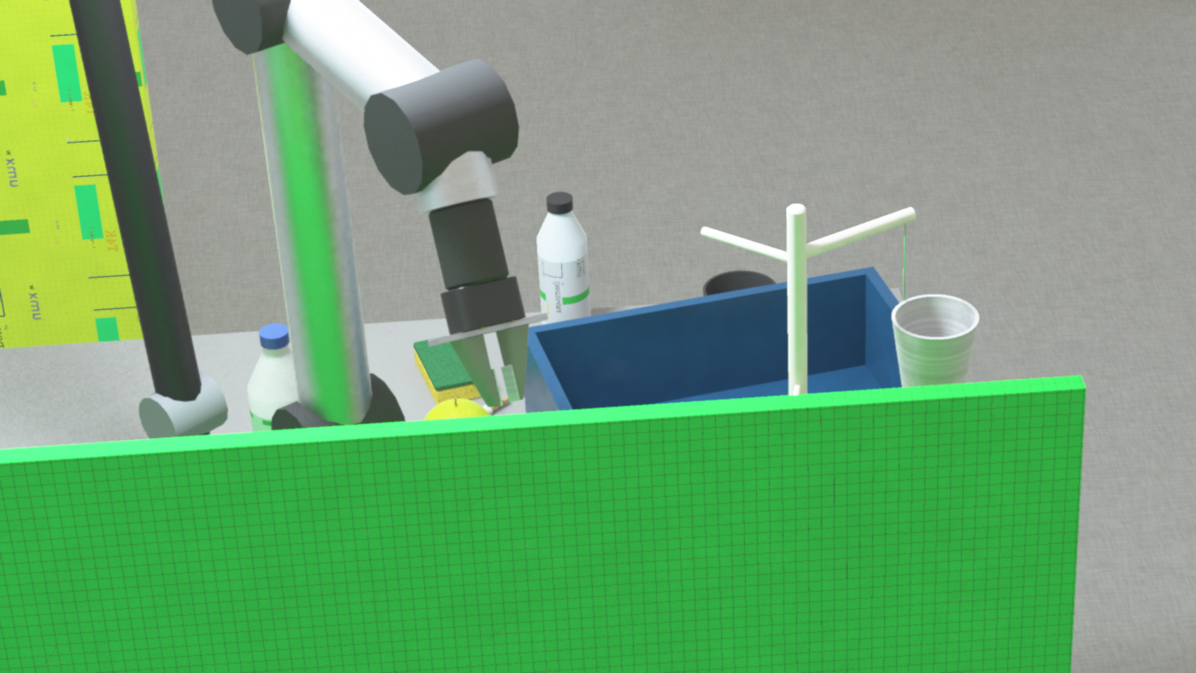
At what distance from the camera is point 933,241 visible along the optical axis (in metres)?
5.10

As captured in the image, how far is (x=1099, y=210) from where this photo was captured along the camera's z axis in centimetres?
517.4

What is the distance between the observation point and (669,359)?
121.27 inches

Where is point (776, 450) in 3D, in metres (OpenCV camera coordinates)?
(0.146, 0.093, 2.311)

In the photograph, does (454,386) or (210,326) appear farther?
(210,326)

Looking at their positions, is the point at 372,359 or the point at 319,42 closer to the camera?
the point at 319,42

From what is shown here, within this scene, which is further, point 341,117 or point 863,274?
point 341,117

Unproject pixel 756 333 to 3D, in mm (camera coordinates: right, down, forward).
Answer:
(173, -3, 3093)

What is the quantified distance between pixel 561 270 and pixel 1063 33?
112.74 inches

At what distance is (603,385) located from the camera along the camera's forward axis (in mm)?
3074

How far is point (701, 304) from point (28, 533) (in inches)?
37.89

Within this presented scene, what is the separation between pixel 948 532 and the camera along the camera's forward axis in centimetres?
236.4

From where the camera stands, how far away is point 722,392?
3.12 m

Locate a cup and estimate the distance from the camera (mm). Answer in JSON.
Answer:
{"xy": [934, 339], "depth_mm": 2617}

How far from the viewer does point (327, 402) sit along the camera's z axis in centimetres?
272.0

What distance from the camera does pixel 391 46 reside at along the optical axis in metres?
2.47

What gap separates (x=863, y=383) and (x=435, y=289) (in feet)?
6.58

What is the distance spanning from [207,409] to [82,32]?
16.79 inches
